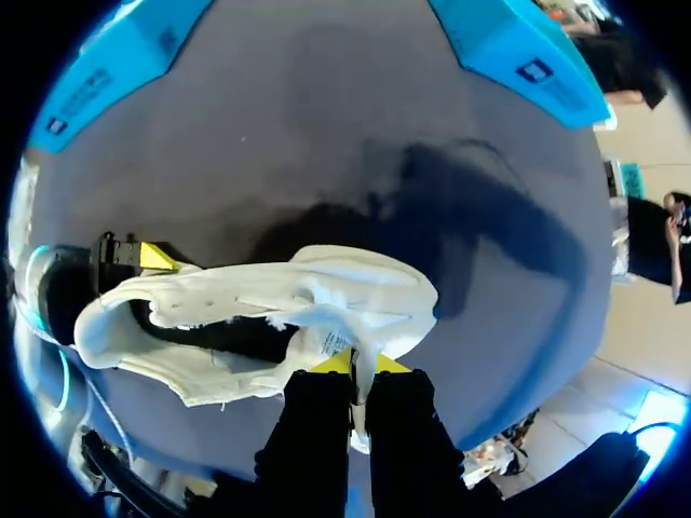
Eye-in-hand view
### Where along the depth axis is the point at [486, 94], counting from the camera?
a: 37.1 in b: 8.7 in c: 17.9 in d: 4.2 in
b

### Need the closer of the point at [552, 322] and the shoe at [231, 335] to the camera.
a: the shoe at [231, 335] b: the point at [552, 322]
a

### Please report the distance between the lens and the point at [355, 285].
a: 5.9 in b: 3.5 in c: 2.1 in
a

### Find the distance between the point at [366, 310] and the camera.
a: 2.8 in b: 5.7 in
b

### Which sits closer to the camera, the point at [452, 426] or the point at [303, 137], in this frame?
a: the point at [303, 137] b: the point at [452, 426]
a

